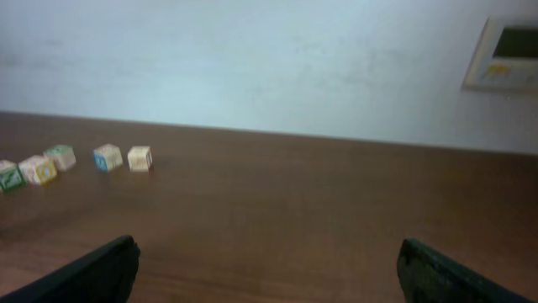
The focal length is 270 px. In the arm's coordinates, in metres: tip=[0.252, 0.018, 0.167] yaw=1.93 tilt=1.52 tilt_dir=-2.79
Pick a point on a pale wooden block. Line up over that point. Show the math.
Pale wooden block: at (139, 156)
Spot straight below the gripper: below the image
Offset right in the image ≈ -0.213 m
Offset up in the image ≈ 0.334 m
Image right, in the arm's axes = (cos(yaw), sin(yaw)) = (cos(1.93), sin(1.93)) = (-0.352, 0.936)
Image up, in the arm's axes = (-sin(yaw), cos(yaw)) = (-0.936, -0.352)
Move = offset right × image right + offset up × image up = -0.213 × (-0.352, 0.936) + 0.334 × (-0.936, -0.352) = (-0.238, -0.317) m
Goal = tip + move = (0.252, 0.018) + (-0.238, -0.317) = (0.014, -0.299) m
Length of the move = √((-0.238)² + (-0.317)²) = 0.396 m
Lined up before the move (within 0.02 m)? 0.396 ≥ 0.02, so no
